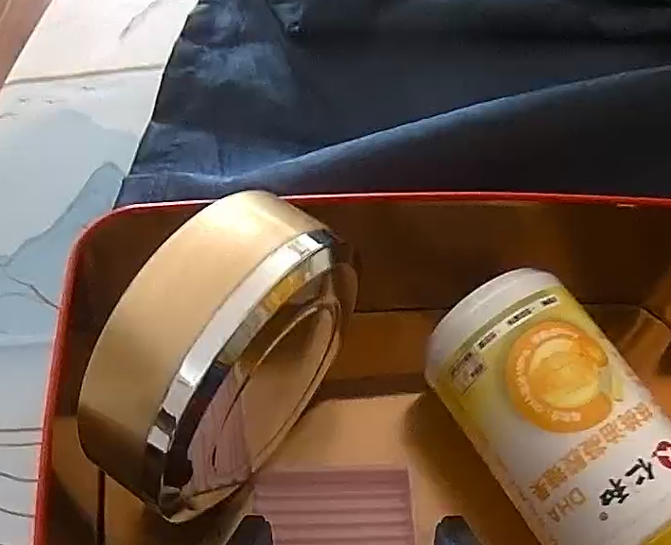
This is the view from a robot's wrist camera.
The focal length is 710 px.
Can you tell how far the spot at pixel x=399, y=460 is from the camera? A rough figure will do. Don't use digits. Nineteen centimetres.
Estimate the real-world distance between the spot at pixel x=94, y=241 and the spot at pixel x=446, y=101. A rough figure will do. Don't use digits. Eighteen centimetres.
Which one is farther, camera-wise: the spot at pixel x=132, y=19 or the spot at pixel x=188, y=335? The spot at pixel x=132, y=19.
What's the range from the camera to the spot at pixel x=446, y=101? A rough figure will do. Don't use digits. Thirty centimetres.
